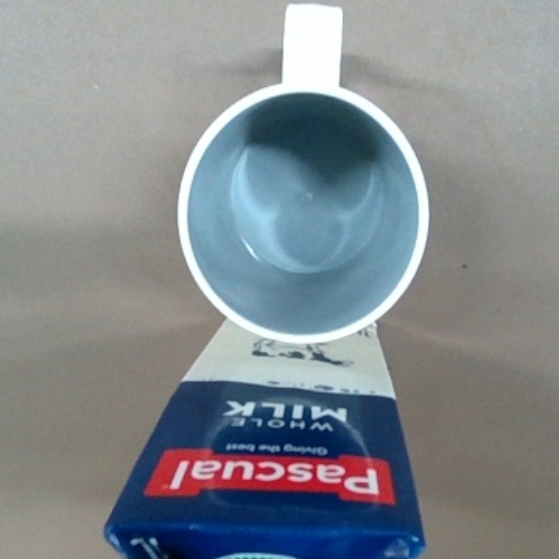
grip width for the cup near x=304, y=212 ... 0.077 metres.
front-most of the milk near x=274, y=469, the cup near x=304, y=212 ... The milk.
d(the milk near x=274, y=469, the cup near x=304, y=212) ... 0.161 metres.
